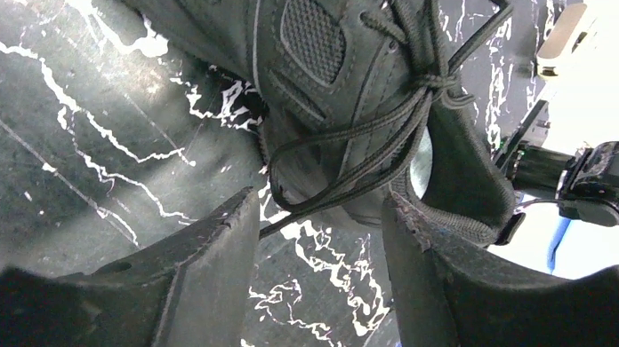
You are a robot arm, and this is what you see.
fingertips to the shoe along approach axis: 3 cm
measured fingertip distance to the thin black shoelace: 6 cm
